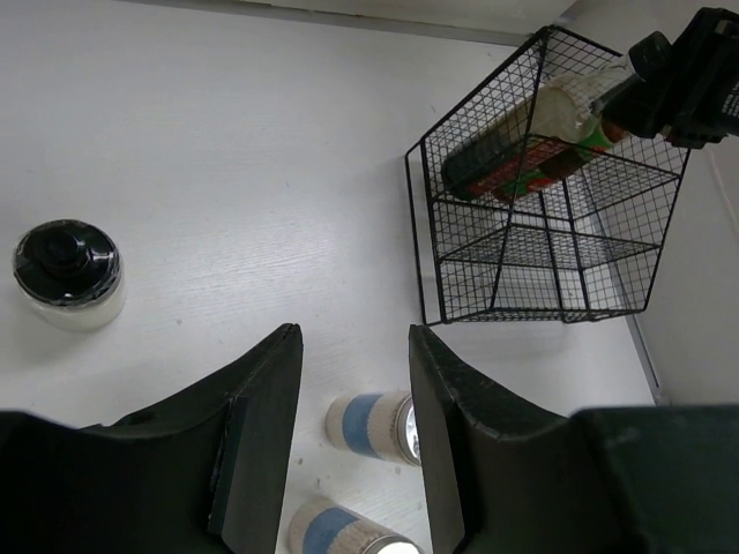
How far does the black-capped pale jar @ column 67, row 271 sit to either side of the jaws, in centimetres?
Roughly 18.1 centimetres left.
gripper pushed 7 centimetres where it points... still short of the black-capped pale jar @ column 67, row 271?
Yes.
